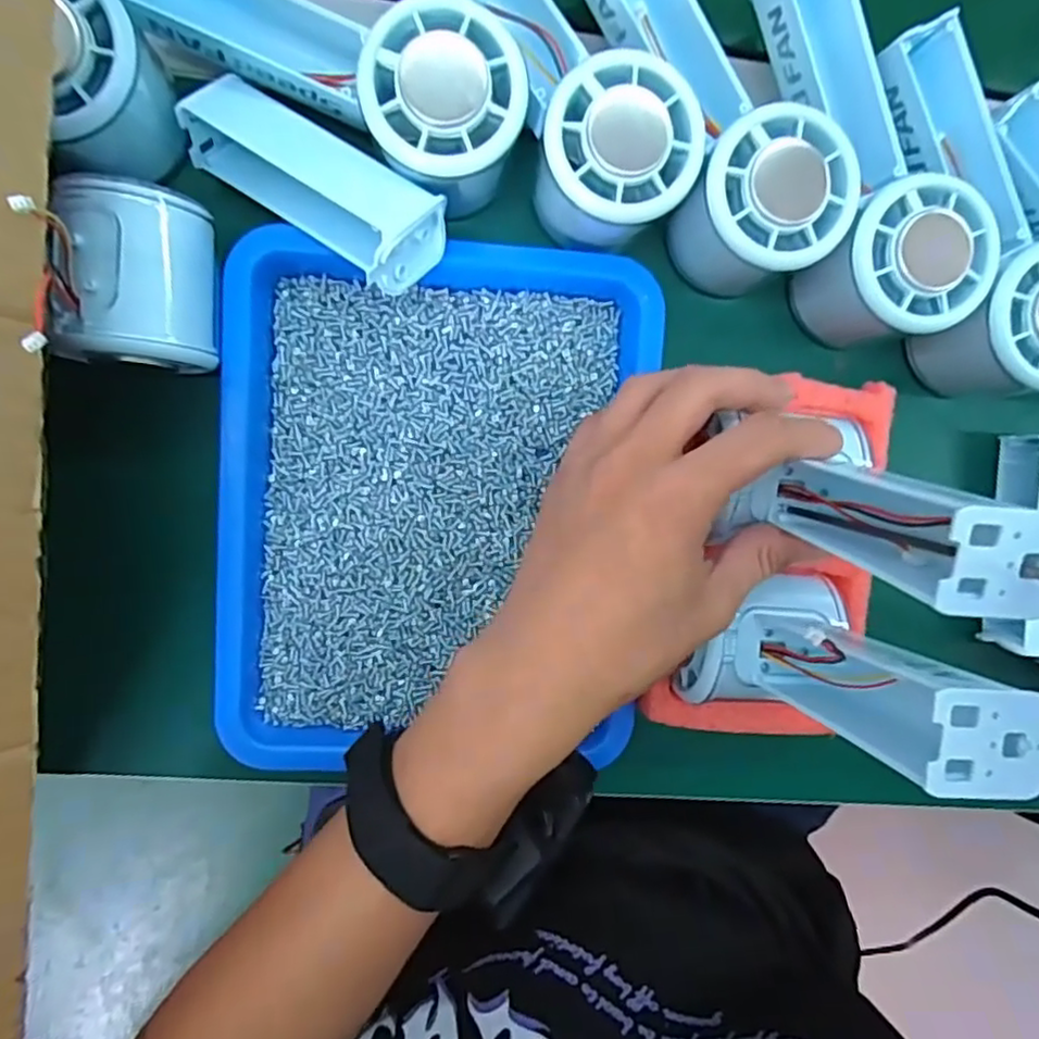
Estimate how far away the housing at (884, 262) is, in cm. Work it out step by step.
Opposite edges: (792, 275), (996, 275)
True size ~ 8.3 cm
Apparent size = 996 - 792 = 204 px
Focal length ~ 670 px
Distance from the camera = focal length * true size / apparent size = 670 * 8.3 / 204 = 27.3 cm
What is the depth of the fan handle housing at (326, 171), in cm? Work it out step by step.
Opposite edges: (176, 104), (442, 259)
True size ~ 11.5 cm
Apparent size = sqrt((442 - 176)**2 + (259 - 104)**2) = 308 px
Distance from the camera = focal length * true size / apparent size = 670 * 11.5 / 308 = 25.0 cm
